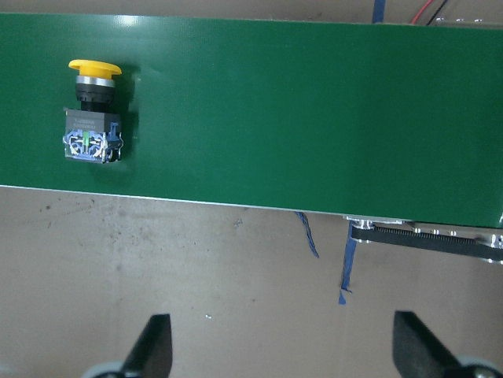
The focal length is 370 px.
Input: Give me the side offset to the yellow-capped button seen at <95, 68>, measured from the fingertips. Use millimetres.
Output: 135mm left
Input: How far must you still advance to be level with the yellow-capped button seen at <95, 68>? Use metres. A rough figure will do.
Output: 0.14m
